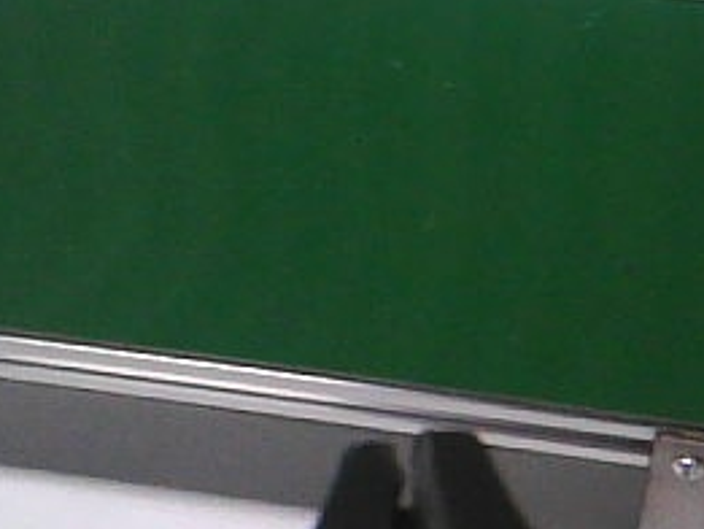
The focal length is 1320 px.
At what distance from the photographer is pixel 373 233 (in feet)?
1.139

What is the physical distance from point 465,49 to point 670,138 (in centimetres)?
6.6

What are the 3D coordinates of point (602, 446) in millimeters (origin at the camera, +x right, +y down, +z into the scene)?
(60, 43, 318)

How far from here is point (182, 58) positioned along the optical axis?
0.390 meters

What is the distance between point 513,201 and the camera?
351mm

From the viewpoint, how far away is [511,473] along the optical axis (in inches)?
13.29

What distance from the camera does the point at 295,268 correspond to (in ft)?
1.121

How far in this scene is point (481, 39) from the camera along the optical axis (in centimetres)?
38.7

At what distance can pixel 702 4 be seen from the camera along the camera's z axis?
1.279 ft

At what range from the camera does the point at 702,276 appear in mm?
333

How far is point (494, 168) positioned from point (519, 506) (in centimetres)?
8.9

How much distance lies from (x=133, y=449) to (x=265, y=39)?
124mm

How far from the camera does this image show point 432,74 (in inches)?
14.97

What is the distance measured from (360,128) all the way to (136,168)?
6.2 centimetres

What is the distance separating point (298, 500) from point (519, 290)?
0.304 feet

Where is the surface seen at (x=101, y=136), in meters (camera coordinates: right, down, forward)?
(-0.070, -0.036, 0.373)

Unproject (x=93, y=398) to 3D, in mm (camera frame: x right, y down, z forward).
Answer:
(-66, 34, 348)
